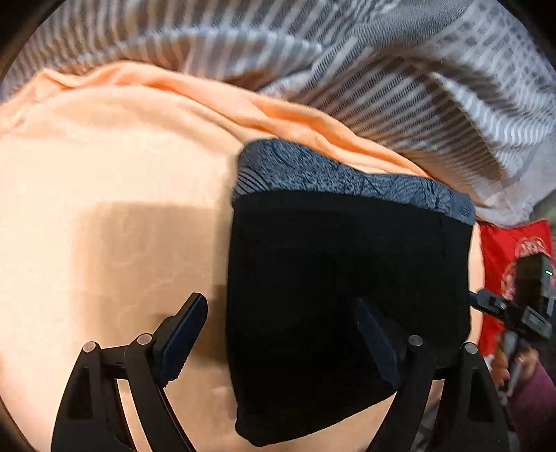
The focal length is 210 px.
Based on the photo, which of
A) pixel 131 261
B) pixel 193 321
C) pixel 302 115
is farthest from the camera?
pixel 302 115

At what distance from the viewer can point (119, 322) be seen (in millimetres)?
121

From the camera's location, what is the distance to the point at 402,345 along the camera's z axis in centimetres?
6.6

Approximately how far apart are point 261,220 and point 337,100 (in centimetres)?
14.4

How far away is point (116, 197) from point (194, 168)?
0.07 metres

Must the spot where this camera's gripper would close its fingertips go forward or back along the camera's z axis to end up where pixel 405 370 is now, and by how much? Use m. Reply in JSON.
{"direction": "back", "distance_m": 0.076}

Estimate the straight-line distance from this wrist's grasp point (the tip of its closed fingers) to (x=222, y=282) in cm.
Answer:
5.8

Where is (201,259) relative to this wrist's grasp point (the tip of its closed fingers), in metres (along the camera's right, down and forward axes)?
(-0.062, -0.016, 0.031)

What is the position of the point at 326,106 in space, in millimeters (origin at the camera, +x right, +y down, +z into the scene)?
(47, -131, 183)

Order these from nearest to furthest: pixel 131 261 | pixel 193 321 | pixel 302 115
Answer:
pixel 193 321
pixel 131 261
pixel 302 115

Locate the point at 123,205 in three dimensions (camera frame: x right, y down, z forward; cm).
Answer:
(-12.5, -2.5, 13.8)

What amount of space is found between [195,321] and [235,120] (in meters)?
0.15

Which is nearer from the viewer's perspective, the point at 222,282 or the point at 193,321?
the point at 193,321

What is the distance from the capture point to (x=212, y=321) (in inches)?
6.12

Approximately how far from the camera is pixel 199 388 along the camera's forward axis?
138mm

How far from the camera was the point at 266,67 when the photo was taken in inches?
5.38

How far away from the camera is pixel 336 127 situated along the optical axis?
0.21m

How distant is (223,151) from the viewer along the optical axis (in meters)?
0.16

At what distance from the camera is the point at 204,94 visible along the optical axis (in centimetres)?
14.1

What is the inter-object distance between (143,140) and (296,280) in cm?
15.5

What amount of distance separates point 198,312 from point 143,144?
0.13m

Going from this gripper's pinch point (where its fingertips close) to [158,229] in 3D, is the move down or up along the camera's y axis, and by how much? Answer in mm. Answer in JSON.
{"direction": "up", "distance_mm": 41}

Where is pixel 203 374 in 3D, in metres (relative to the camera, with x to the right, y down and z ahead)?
(-0.063, 0.114, 0.142)

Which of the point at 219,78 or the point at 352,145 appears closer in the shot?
the point at 219,78

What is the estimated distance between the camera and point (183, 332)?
0.08 metres

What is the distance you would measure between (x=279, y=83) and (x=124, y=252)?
19.1 centimetres
